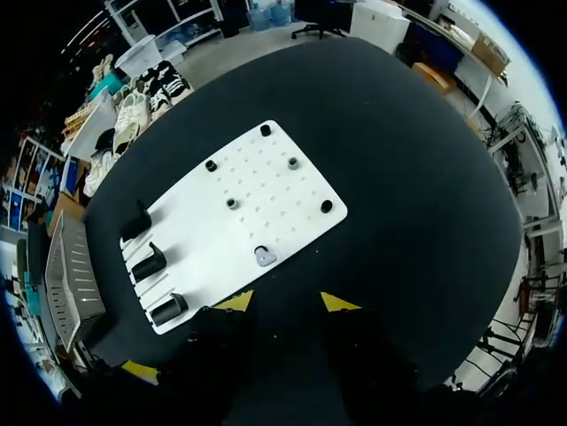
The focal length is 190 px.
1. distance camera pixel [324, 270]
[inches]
7.5in.
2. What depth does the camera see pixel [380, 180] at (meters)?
0.204m.
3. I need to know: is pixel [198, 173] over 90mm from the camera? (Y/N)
Y.
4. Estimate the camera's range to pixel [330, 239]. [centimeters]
19.7cm.
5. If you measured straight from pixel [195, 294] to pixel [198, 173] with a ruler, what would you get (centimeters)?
14.8cm.
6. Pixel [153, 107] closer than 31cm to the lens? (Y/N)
N.
